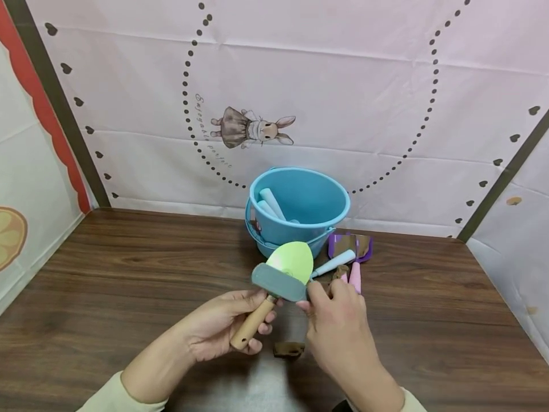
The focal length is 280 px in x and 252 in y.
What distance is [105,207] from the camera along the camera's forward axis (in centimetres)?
72.9

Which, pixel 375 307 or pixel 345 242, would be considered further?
pixel 345 242

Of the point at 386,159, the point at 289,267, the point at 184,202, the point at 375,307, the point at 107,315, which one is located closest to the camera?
the point at 289,267

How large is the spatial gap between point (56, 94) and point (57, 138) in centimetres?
9.0

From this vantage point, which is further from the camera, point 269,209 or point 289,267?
point 269,209

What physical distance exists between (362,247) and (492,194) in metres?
0.328

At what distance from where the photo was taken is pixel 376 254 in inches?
27.13

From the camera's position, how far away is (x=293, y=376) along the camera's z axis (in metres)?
0.457

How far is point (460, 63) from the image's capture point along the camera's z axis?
19.56 inches

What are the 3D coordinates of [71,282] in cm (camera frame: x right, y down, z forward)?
(-39.9, 16.8, 55.4)

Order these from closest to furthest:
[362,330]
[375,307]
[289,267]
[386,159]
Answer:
[362,330]
[289,267]
[375,307]
[386,159]

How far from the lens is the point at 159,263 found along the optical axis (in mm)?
610

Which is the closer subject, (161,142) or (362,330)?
(362,330)

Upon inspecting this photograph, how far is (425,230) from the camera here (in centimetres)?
74.4

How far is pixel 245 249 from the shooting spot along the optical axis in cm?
65.7

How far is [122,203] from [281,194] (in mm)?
410

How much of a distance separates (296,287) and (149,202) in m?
0.493

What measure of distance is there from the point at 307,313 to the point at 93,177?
0.602 m

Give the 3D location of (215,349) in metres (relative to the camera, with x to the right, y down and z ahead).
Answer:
(-0.076, 0.206, 0.359)

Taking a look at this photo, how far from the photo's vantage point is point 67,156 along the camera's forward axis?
23.13 inches

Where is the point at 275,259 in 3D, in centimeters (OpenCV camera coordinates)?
(0.1, 9.1, 42.3)

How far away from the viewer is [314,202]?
0.643 metres

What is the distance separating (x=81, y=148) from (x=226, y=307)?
1.685 ft
